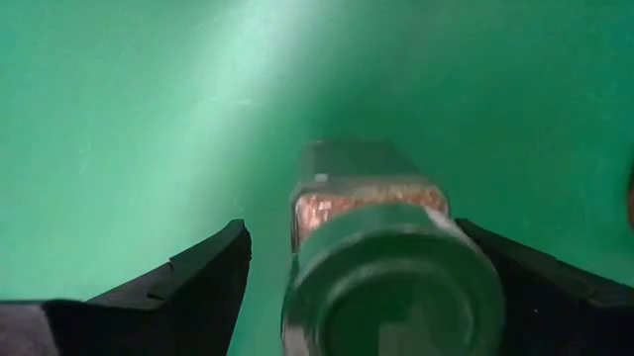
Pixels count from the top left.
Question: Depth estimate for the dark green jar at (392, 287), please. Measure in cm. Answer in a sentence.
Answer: The camera is separated from the dark green jar at (392, 287) by 6.2 cm.

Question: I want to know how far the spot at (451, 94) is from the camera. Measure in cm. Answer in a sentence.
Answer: The camera sees the spot at (451, 94) at a depth of 15.6 cm.

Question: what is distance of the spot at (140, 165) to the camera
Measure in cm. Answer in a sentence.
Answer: Measured from the camera, the spot at (140, 165) is 16.2 cm away.

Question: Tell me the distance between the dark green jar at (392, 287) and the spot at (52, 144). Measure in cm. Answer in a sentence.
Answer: Between the dark green jar at (392, 287) and the spot at (52, 144), the distance is 17.8 cm.

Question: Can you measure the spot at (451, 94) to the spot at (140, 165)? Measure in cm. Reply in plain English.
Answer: Straight-line distance, the spot at (451, 94) to the spot at (140, 165): 15.9 cm.

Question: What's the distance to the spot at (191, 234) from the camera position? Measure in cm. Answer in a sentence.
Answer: The estimated depth of the spot at (191, 234) from the camera is 17.4 cm.

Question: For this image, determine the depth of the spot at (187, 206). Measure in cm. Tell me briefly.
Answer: The scene depth at the spot at (187, 206) is 16.9 cm.

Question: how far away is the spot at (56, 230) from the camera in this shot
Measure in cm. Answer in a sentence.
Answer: The distance from the camera to the spot at (56, 230) is 17.1 cm.

